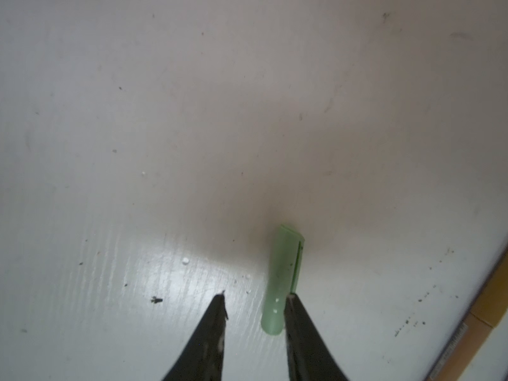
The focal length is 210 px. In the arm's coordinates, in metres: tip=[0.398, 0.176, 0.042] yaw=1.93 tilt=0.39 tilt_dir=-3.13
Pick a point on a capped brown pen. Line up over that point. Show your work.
Capped brown pen: pixel (497, 290)
Spot straight below the gripper: (246, 272)
Error right in the picture ≈ 0.163 m
Error up in the picture ≈ -0.015 m
Picture right, in the arm's axes = (cos(yaw), sin(yaw)) = (cos(1.93), sin(1.93)) = (-0.352, 0.936)
Picture up, in the arm's axes = (-sin(yaw), cos(yaw)) = (-0.936, -0.352)
Move = error right · picture right + error up · picture up = 0.163 · (-0.352, 0.936) + (-0.015) · (-0.936, -0.352) = (-0.043, 0.158) m
New position = tip + move = (0.398, 0.176) + (-0.043, 0.158) = (0.355, 0.334) m
Length of the move = √((-0.043)² + 0.158²) = 0.164 m
Already lined up (within 0.02 m)? 0.164 ≥ 0.02, so no
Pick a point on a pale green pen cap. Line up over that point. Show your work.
Pale green pen cap: pixel (283, 267)
Spot straight below the gripper: (246, 272)
Error right in the picture ≈ 0.022 m
Error up in the picture ≈ 0.005 m
Picture right, in the arm's axes = (cos(yaw), sin(yaw)) = (cos(1.93), sin(1.93)) = (-0.352, 0.936)
Picture up, in the arm's axes = (-sin(yaw), cos(yaw)) = (-0.936, -0.352)
Move = error right · picture right + error up · picture up = 0.022 · (-0.352, 0.936) + 0.005 · (-0.936, -0.352) = (-0.012, 0.019) m
New position = tip + move = (0.398, 0.176) + (-0.012, 0.019) = (0.386, 0.195) m
Length of the move = √((-0.012)² + 0.019²) = 0.022 m
Already lined up (within 0.02 m)? 0.022 ≥ 0.02, so no
